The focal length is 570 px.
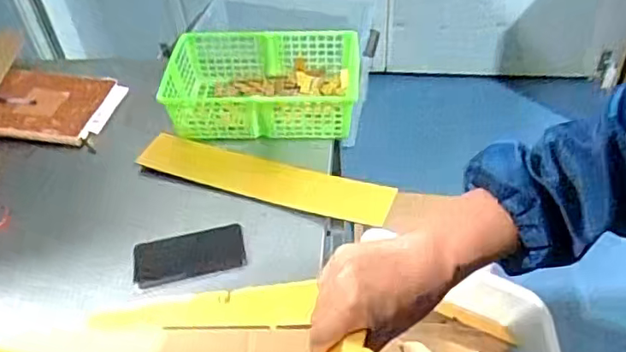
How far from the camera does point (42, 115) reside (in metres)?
1.033

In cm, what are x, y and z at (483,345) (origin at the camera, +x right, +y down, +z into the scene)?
(39.5, 39.3, 132.2)

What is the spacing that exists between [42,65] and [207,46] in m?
0.340

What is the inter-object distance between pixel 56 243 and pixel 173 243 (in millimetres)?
204

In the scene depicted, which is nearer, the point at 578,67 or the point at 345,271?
the point at 345,271

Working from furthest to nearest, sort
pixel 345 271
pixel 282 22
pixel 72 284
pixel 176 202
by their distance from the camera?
pixel 282 22 > pixel 176 202 > pixel 72 284 > pixel 345 271

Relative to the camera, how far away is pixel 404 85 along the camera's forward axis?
208.6 cm

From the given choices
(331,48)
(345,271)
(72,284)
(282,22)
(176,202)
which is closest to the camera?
(345,271)

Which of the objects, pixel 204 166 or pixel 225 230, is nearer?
pixel 225 230

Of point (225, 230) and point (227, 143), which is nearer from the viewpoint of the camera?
point (225, 230)

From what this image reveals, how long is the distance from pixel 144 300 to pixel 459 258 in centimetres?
49.4

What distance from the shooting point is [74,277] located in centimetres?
84.0

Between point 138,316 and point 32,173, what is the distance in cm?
38.0

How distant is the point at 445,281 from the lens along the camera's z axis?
16.54 inches

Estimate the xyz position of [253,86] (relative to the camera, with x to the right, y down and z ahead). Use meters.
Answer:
(-0.112, -0.168, 1.072)

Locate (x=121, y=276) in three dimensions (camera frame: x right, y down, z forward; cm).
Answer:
(-27.6, 14.5, 82.6)

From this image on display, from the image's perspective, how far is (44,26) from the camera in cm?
216.2

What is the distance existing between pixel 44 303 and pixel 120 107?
43.5 cm

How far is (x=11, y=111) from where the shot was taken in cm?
104.6

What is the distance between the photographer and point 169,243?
83.1 cm

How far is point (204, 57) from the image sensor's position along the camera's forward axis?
107.7 centimetres

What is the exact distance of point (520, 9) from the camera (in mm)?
2051

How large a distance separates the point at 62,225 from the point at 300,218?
1.255ft
